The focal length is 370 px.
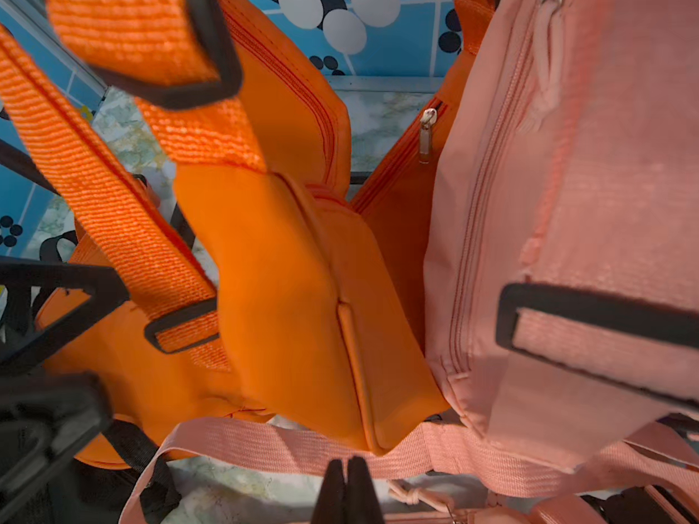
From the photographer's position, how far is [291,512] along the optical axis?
12.52 inches

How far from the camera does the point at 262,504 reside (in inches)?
12.78

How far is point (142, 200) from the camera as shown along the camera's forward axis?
4.21 inches

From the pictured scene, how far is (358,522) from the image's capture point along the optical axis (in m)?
0.07

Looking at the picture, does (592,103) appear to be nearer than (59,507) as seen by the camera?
Yes

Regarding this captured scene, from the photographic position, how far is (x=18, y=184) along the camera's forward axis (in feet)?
1.83

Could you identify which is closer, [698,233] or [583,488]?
[698,233]

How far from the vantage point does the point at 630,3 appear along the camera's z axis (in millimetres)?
70

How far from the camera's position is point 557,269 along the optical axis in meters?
0.09

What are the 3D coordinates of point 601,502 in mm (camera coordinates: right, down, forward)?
(164, 148, 251)

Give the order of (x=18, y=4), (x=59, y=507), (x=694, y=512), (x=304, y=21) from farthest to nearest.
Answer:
(x=18, y=4)
(x=304, y=21)
(x=59, y=507)
(x=694, y=512)

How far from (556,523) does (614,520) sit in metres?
0.04

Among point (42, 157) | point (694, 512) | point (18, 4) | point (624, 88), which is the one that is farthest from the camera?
point (18, 4)

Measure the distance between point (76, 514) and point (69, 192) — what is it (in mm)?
369

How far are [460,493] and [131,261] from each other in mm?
291

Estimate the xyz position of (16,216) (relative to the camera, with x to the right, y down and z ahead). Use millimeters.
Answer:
(-528, -67, 565)

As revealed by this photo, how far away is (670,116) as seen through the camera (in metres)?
0.07

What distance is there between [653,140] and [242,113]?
8.1cm

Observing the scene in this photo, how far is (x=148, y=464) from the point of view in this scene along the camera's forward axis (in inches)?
11.30

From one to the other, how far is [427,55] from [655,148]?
0.42m

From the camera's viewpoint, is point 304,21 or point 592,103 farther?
point 304,21

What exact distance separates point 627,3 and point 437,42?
1.310 ft

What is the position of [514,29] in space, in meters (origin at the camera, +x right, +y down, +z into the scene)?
(0.073, -0.097, 0.172)
